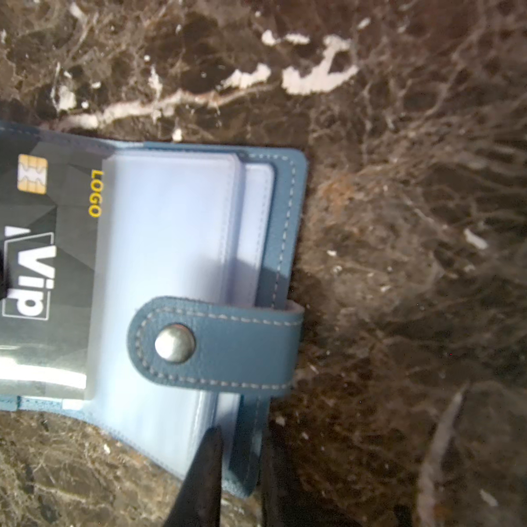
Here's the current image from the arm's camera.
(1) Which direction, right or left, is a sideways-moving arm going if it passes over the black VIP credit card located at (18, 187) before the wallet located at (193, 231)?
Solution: right
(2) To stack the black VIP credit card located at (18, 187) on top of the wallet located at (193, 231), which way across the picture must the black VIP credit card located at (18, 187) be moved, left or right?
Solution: right
